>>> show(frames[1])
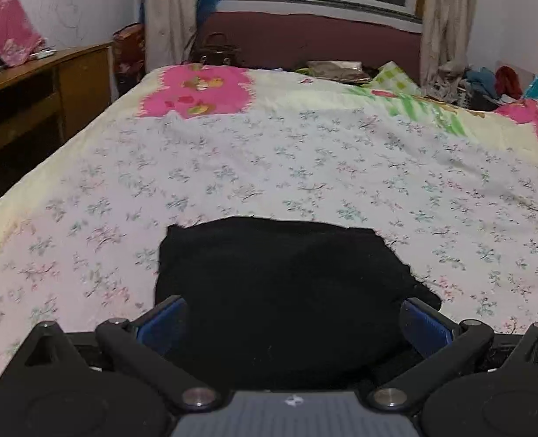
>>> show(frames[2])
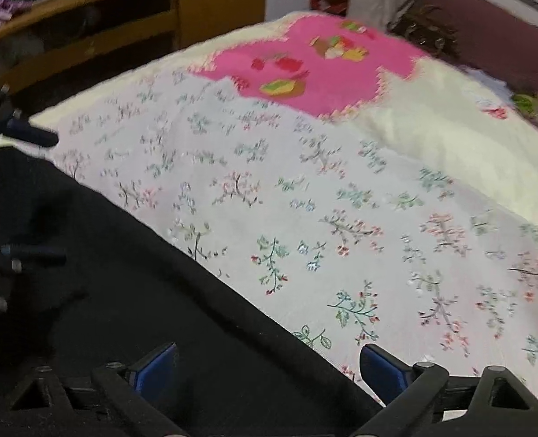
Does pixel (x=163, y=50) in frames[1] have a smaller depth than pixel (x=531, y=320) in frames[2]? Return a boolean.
false
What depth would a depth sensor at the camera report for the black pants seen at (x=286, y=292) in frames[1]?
0.267 m
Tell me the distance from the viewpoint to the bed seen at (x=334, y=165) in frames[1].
0.593 m
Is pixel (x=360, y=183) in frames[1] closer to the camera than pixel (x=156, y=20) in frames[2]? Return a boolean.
true
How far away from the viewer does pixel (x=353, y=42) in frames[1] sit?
1.973 m
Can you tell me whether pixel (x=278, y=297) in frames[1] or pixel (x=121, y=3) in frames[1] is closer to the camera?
pixel (x=278, y=297) in frames[1]
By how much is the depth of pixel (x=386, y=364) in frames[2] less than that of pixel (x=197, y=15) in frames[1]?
1.827 m
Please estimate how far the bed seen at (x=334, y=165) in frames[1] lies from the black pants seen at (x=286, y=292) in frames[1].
0.378 m
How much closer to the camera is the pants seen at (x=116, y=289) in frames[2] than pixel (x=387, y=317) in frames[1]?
0.037 m
